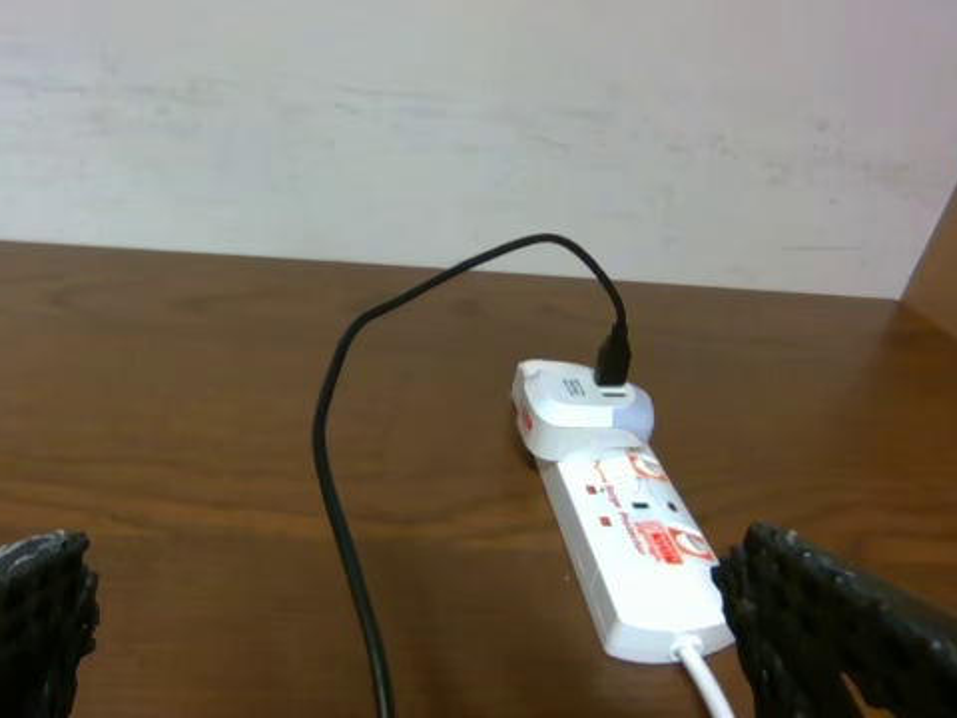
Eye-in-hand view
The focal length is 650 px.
the white adapter at column 644, row 557 left-right relation to gripper = right
the white adapter at column 644, row 557 along-axis distance ahead of gripper (millimetres) = 164
